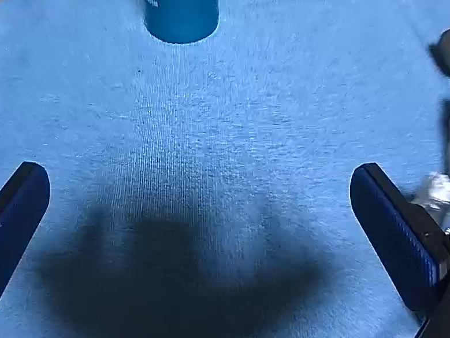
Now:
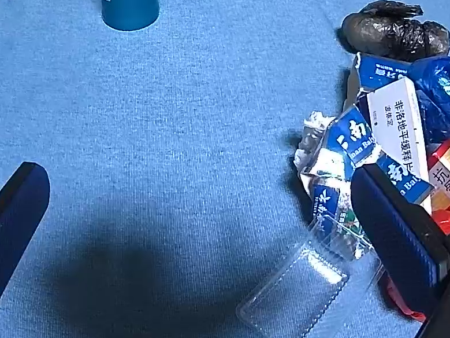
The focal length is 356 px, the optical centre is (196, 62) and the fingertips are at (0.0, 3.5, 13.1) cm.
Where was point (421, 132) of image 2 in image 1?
out of view
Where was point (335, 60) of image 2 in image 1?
[433, 87]
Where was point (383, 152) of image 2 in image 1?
out of view
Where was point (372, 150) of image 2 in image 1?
out of view
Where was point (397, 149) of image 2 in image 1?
out of view
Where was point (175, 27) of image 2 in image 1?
[240, 39]
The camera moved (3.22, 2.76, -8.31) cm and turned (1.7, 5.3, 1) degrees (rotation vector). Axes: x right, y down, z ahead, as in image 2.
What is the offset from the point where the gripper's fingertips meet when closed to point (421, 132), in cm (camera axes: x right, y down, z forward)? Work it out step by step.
In image 1: out of view, so can't triangulate
Estimated depth: about 21.2 cm
Right of the camera: about 16.0 cm
Down from the camera: about 4.9 cm
From the fingertips = (right, down, depth) - fingertips = (16.0, 4.9, 21.2) - (0.0, 3.5, 13.1) = (16.0, 1.4, 8.1) cm
Between the fingers? no
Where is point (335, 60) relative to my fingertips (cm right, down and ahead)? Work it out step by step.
In image 1: (433, 87)
Lens distortion: too large to triangulate
Estimated depth: about 35.3 cm
Right of the camera: about 14.6 cm
Down from the camera: about -0.3 cm
From the fingertips = (right, down, depth) - fingertips = (14.6, -0.3, 35.3) - (0.0, 3.5, 13.1) = (14.6, -3.8, 22.2) cm
Between the fingers? no
